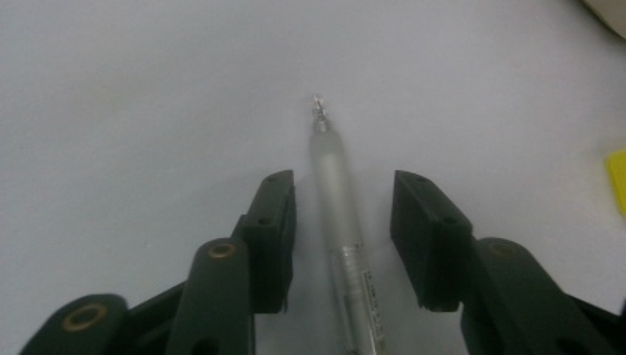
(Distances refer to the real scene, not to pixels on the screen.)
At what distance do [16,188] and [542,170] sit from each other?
18.5cm

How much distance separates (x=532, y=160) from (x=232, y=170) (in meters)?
0.11

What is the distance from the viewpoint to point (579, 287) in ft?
0.35

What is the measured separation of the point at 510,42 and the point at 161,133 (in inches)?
5.54

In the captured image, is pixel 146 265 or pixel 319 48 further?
pixel 319 48

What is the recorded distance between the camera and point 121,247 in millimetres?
105

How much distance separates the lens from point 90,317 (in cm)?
5.4

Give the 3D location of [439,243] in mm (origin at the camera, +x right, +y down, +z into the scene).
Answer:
(28, 15, 71)

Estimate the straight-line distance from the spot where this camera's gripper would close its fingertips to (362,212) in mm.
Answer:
9

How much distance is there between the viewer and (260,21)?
0.417 feet

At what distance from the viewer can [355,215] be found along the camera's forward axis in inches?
4.24

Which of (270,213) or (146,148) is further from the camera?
(146,148)

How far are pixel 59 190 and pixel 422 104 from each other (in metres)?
0.13

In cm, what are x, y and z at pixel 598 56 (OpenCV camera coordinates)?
(11.6, -4.8, 12.8)

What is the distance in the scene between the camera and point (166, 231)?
106mm

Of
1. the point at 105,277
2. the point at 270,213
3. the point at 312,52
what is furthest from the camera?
the point at 312,52

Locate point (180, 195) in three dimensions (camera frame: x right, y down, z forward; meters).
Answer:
(-0.045, 0.007, 0.109)

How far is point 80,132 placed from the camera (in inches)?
4.48

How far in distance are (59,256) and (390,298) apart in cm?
10.9

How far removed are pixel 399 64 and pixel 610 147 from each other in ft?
0.28

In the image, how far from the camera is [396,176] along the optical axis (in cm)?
9.6

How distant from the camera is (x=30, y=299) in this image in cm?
10.0

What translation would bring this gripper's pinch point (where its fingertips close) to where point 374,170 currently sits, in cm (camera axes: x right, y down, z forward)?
(1.2, -0.9, 0.1)

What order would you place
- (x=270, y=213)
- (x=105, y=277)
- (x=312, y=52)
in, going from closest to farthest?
(x=270, y=213) < (x=105, y=277) < (x=312, y=52)

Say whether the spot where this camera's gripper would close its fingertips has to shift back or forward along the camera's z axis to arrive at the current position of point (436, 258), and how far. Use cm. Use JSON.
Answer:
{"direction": "back", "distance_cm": 4.0}

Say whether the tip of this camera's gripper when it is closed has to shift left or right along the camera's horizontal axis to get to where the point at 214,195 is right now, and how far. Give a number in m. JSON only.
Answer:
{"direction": "left", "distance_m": 0.044}

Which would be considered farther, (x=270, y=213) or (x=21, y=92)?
(x=21, y=92)
